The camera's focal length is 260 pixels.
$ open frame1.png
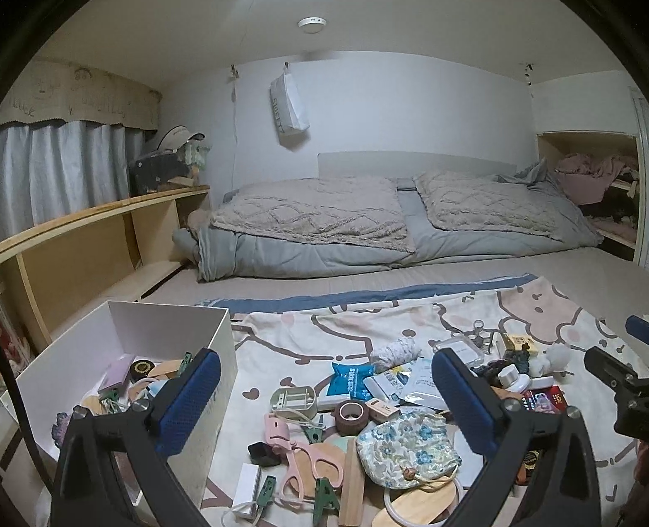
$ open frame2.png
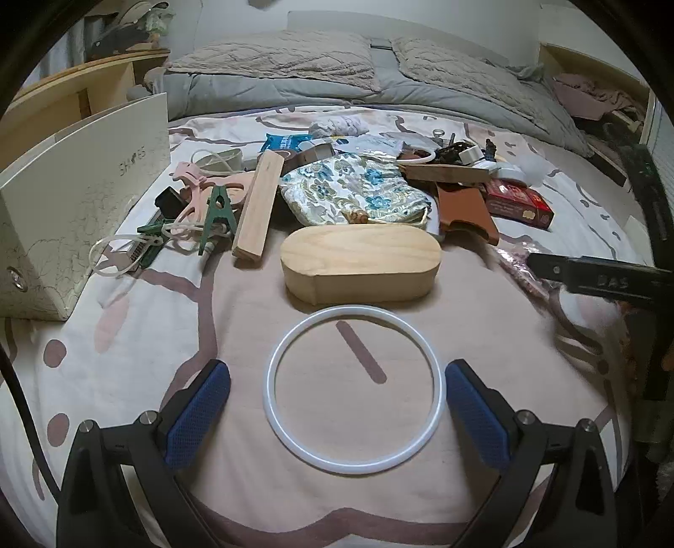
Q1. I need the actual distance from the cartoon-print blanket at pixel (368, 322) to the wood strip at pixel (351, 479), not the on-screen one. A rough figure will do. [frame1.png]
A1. 31 cm

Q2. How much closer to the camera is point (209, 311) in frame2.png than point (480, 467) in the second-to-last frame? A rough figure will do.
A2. 3 cm

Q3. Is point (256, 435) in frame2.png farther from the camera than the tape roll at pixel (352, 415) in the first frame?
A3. no

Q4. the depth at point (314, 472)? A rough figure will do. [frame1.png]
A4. 19 cm

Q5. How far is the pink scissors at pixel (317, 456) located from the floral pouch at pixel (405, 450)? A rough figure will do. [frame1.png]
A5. 9 cm

